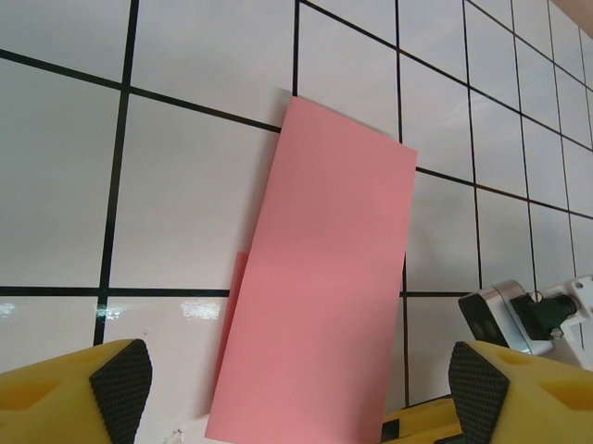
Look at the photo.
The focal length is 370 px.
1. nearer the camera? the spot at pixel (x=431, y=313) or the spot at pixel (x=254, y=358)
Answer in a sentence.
Of the two, the spot at pixel (x=431, y=313) and the spot at pixel (x=254, y=358), the one nearest the camera is the spot at pixel (x=254, y=358).
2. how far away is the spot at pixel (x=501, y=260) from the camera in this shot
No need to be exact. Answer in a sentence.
Along the camera's viewing axis, the spot at pixel (x=501, y=260) is 14 inches out.
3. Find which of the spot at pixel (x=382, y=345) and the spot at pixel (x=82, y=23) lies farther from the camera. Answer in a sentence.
Depth comparison of the spot at pixel (x=382, y=345) and the spot at pixel (x=82, y=23): the farther is the spot at pixel (x=382, y=345).
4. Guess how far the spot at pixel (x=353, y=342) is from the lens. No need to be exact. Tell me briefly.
The depth of the spot at pixel (x=353, y=342) is 9 inches.
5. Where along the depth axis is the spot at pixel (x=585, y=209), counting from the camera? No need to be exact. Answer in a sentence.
From the look of it, the spot at pixel (x=585, y=209) is 19 inches from the camera.
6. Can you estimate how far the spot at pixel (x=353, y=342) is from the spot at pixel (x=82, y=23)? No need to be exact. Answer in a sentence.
The spot at pixel (x=82, y=23) and the spot at pixel (x=353, y=342) are 9 inches apart.
